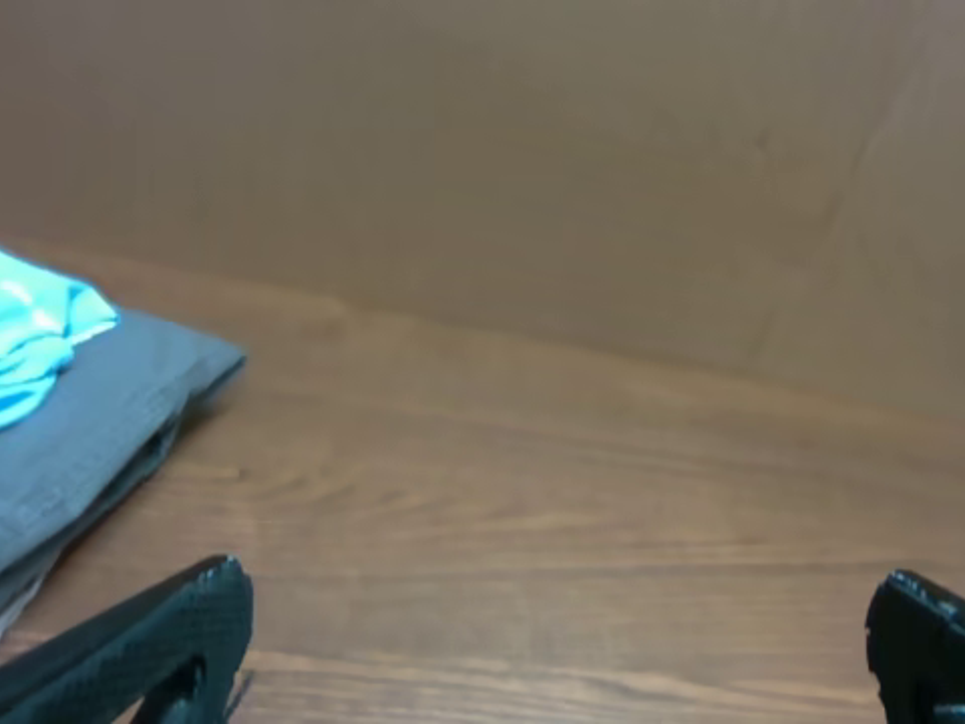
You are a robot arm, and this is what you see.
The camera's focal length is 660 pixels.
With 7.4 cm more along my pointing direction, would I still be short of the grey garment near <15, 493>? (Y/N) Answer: Y
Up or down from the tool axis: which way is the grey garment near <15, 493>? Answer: down
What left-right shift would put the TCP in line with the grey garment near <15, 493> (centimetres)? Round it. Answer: 24 cm to the left
